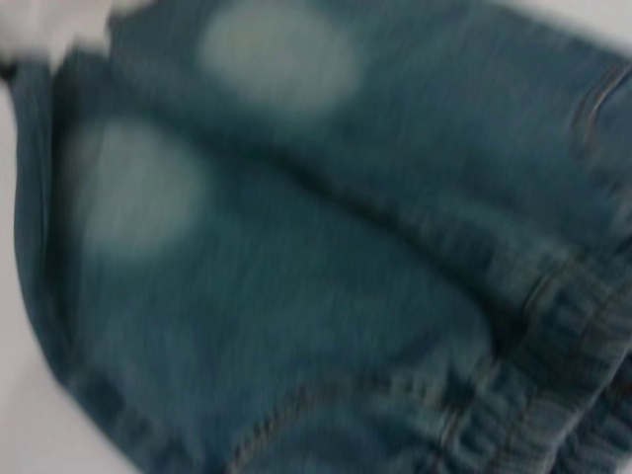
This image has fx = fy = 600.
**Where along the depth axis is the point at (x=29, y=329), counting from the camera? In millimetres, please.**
roughly 372 mm

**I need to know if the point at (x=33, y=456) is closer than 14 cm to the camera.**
no

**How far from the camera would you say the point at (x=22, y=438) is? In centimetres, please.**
roughly 34.0 cm

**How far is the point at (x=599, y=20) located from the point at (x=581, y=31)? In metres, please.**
roughly 0.020 m

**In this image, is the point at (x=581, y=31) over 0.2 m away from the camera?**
yes

